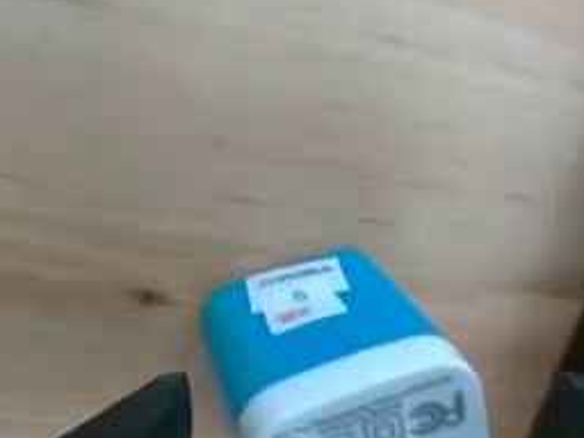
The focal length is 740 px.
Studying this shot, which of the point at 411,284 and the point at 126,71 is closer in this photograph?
the point at 126,71

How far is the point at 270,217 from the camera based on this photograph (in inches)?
4.75

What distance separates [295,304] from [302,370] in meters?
0.016

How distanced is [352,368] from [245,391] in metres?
0.015

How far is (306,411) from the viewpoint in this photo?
9.2 cm

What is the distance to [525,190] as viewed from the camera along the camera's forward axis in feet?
0.432

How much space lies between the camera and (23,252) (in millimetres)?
112

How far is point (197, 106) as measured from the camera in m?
0.112

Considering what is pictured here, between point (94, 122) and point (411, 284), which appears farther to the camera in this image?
point (411, 284)

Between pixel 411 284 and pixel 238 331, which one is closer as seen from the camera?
pixel 238 331

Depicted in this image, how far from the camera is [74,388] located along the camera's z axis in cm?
12.1

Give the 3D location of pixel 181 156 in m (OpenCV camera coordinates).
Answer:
(-0.016, -0.009, 0.114)

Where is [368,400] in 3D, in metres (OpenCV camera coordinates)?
(0.010, 0.023, 0.093)

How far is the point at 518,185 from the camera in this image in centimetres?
13.1

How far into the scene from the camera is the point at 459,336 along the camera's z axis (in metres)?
0.138

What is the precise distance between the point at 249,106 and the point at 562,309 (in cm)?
7.4

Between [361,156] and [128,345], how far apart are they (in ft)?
0.160

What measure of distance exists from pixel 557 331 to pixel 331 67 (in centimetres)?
7.1

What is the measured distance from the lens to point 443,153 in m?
0.125

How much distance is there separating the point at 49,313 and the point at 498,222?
0.254 feet

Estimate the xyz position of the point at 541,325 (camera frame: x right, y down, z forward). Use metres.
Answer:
(0.049, 0.021, 0.142)
